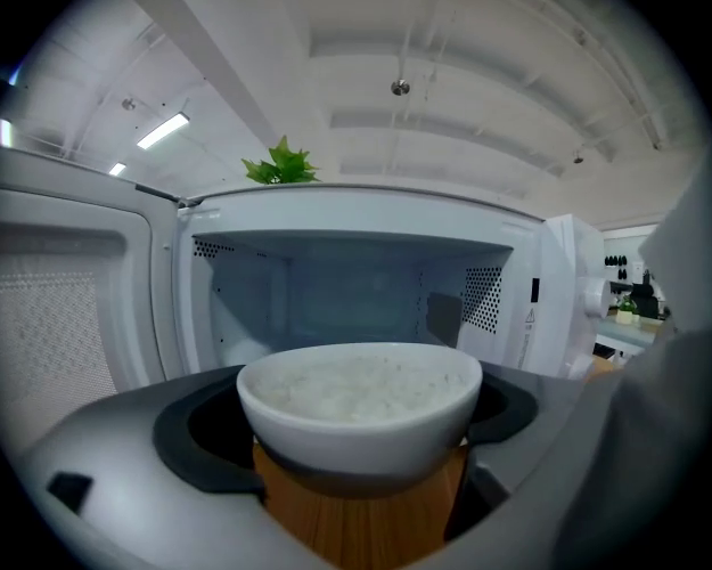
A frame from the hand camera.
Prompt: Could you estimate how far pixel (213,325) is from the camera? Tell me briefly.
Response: From the lens, pixel (213,325) is about 14.8cm away.

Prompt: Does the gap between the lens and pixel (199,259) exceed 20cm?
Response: no

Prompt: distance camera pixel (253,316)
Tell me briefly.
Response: Along the camera's viewing axis, pixel (253,316) is 25.5cm out.

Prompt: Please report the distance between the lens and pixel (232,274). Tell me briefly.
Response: From where the picture was taken, pixel (232,274) is about 18.2cm away.

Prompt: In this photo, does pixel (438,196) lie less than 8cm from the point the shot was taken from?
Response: no

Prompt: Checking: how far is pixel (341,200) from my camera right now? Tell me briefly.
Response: In camera coordinates, pixel (341,200) has a depth of 10.9cm.

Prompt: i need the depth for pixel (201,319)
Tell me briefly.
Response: The range from the camera to pixel (201,319) is 12.8cm.

